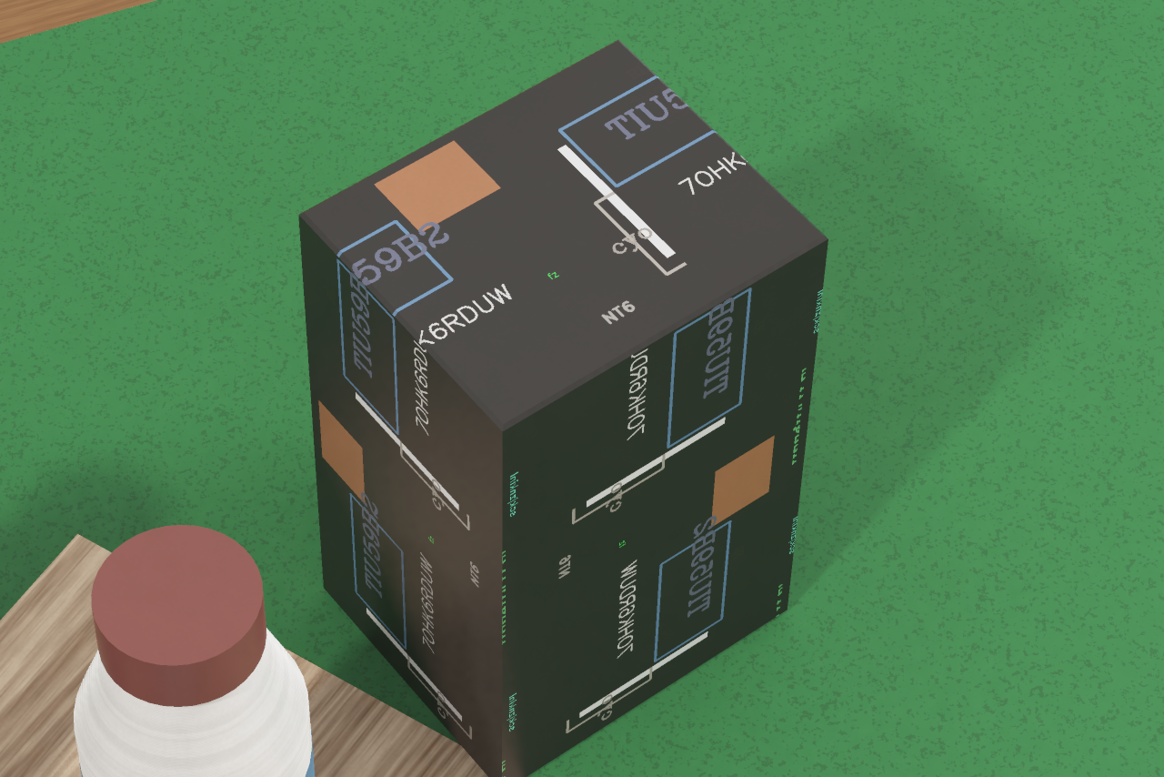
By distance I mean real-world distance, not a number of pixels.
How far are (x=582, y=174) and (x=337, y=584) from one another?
12.7 cm

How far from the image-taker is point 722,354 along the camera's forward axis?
0.681m

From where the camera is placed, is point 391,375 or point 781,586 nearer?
point 391,375

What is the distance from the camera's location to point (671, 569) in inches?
28.60

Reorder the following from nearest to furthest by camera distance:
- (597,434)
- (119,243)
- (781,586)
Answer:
(597,434)
(781,586)
(119,243)

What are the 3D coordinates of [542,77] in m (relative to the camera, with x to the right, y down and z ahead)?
(-0.010, -0.076, 0.872)

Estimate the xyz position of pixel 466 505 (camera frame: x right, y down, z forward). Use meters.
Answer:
(-0.022, 0.022, 0.681)

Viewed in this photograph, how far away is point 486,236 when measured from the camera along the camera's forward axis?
0.675 meters

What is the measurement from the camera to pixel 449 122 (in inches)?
33.94

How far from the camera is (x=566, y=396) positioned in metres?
0.654

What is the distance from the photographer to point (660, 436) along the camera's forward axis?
686 mm

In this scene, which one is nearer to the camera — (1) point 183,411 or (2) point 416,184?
(2) point 416,184

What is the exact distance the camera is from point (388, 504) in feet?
2.348

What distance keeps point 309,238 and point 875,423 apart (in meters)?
0.178

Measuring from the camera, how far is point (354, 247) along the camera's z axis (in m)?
0.673

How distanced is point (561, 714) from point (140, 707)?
0.130 metres

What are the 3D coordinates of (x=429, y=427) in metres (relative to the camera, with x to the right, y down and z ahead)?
(-0.029, 0.007, 0.676)

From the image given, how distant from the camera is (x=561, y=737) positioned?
2.444 feet

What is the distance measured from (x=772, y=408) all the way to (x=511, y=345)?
0.072 m

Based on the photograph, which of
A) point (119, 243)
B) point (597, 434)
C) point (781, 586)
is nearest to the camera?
point (597, 434)

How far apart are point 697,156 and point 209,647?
142 mm

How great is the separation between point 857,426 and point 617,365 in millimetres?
160

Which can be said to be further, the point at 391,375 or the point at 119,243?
the point at 119,243
